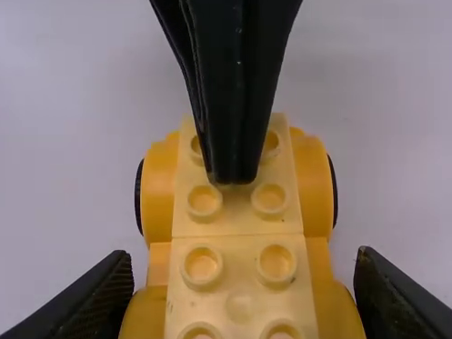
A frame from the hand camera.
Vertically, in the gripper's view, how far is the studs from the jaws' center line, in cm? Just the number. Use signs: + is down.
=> -2.1
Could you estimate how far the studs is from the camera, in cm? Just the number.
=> 8.8
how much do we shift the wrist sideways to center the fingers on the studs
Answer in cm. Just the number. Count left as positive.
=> 1.0
